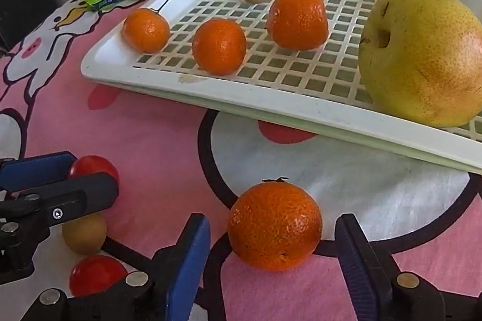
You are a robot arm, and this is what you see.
The width across the loose tangerine works out to 38 mm.
